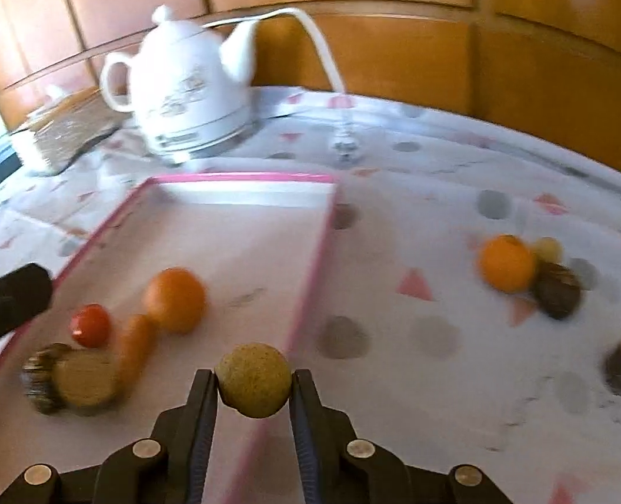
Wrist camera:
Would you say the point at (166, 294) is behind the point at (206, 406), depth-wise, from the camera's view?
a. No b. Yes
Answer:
b
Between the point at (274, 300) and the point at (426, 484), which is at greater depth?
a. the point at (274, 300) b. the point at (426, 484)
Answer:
a
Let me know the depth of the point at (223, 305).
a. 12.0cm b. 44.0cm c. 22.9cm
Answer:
c
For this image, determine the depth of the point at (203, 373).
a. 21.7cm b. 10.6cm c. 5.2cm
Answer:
b
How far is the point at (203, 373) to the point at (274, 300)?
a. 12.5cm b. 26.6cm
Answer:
a
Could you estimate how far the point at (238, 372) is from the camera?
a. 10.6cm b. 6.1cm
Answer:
a
